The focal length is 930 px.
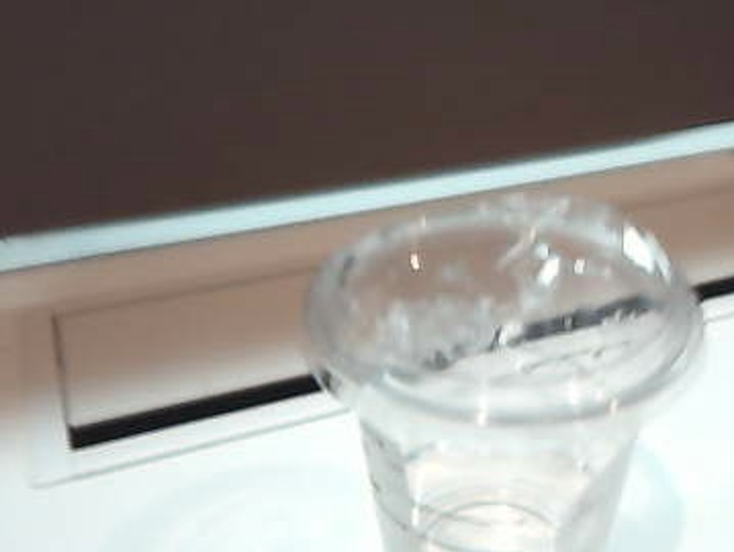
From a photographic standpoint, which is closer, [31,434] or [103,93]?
[31,434]

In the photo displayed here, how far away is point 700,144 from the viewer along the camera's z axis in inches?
22.05

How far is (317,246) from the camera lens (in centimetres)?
46.4

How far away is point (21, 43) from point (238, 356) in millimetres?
145

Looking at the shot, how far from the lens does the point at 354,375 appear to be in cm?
20.0

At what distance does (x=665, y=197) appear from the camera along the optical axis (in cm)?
50.0

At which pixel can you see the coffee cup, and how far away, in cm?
(499, 426), 19.0 cm

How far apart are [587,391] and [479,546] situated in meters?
0.053

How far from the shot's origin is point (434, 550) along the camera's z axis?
0.226 metres

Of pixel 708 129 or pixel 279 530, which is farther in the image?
pixel 708 129

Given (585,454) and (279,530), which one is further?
(279,530)

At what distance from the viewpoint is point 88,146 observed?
16.39 inches

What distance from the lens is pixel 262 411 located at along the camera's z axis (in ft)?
1.162

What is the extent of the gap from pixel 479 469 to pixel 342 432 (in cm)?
14.4

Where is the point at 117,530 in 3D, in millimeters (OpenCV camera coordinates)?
(-79, 82, 306)

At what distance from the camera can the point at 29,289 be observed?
17.24 inches

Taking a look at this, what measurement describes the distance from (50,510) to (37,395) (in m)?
0.066

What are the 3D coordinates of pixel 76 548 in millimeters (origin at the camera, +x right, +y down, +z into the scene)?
(-90, 85, 300)
